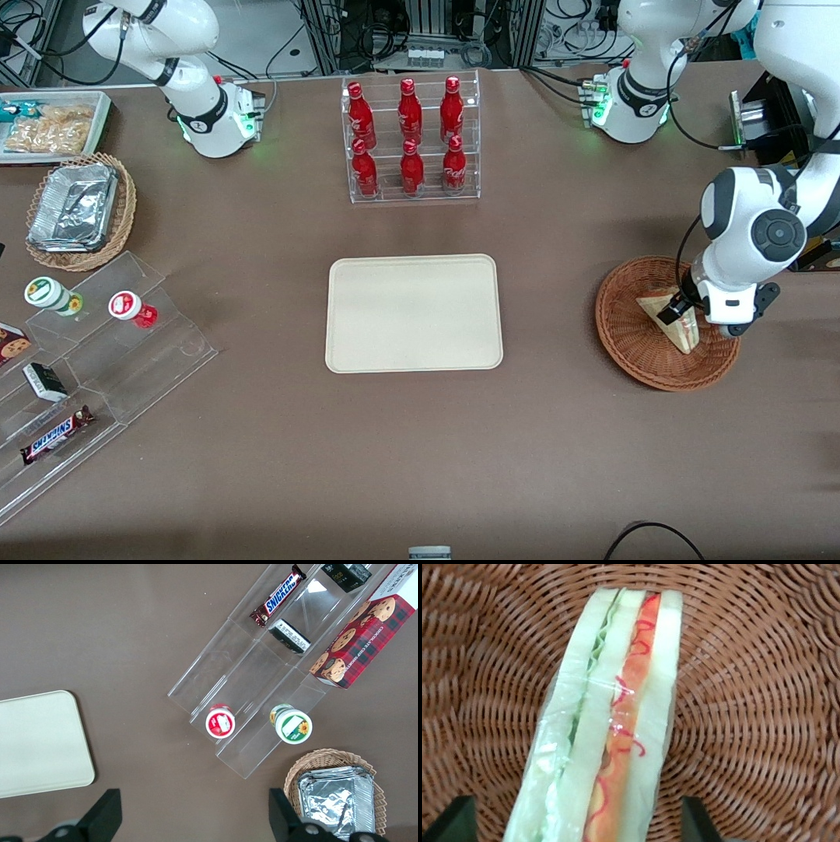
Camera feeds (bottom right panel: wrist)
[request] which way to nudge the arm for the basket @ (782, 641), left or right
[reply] right
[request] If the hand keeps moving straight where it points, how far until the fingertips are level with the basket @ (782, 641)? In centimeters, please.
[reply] approx. 5.7 cm
